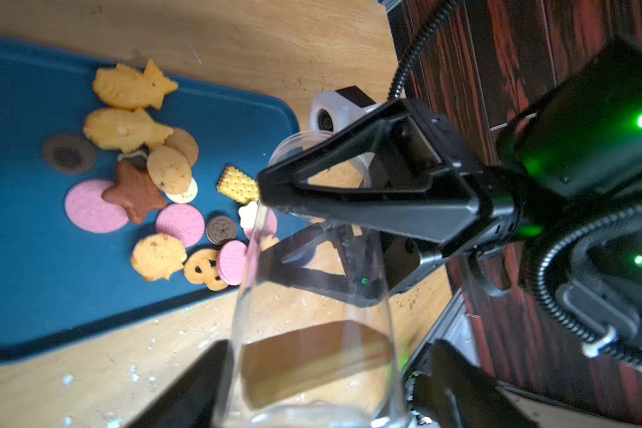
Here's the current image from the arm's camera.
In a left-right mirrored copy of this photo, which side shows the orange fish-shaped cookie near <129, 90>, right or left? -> right
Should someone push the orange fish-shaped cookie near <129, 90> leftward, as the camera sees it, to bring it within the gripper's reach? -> no
